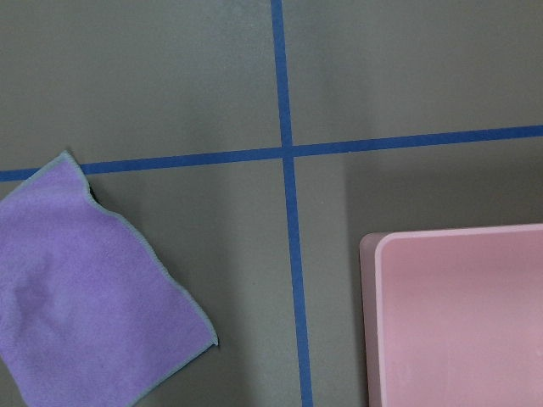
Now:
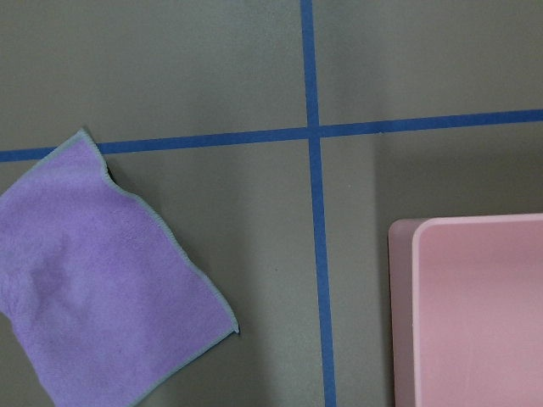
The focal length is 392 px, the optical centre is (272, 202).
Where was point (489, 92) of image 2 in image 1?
[450, 114]
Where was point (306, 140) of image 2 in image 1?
[280, 159]
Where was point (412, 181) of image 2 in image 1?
[381, 197]
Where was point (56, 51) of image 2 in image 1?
[40, 76]
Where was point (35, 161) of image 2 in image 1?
[19, 182]
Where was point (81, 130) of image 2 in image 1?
[64, 151]
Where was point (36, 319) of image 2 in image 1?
[20, 335]
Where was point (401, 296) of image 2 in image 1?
[370, 306]
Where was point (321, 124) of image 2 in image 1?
[294, 144]
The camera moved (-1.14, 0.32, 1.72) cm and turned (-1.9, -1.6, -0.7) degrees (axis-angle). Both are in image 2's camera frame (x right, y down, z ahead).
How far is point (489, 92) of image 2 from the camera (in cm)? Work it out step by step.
In image 1: (450, 114)
Lens distortion: small
With the camera's turn undone = (450, 114) rotated by (1.9, 1.6, 0.7) degrees = (466, 101)
Shift in x = 466 - 489 = -23 px
Pixels from centre = 466 - 272 = 194 px
Depth = (focal length · move right - pixels from centre · move ahead) / shift = (392 · (-1.14) - 194 · 1.72) / (-23) = (-446.88 - 333.68) / (-23) = -780.56 / (-23) = 33.9 cm
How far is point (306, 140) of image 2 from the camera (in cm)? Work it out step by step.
In image 1: (280, 159)
Lens distortion: small
With the camera's turn undone = (280, 159) rotated by (1.9, 1.6, 0.7) degrees = (292, 146)
Shift in x = 292 - 306 = -14 px
Pixels from centre = 292 - 272 = 20 px
Depth = (focal length · move right - pixels from centre · move ahead) / shift = (392 · (-1.14) - 20 · 1.72) / (-14) = (-446.88 - 34.4) / (-14) = -481.28 / (-14) = 34.4 cm
